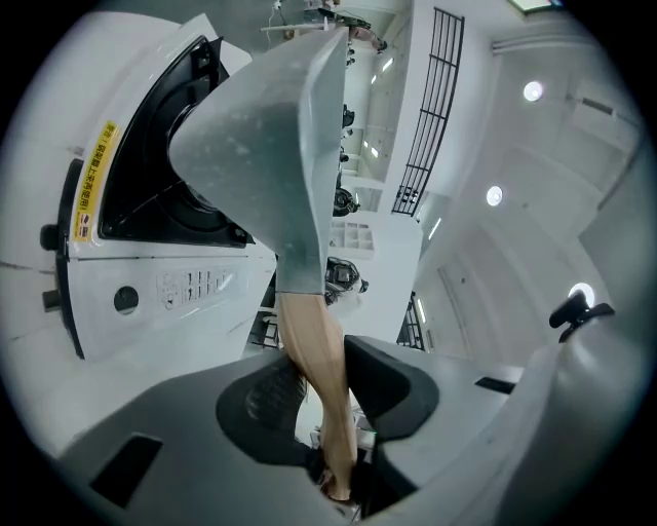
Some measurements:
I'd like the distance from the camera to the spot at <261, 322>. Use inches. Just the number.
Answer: 88.2
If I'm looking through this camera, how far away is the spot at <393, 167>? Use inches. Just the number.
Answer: 143.8
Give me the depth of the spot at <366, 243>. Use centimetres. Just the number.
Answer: 330.3
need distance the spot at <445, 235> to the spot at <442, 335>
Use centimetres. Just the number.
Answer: 372.0
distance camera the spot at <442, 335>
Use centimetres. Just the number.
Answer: 470.7
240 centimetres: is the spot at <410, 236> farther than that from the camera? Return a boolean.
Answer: true
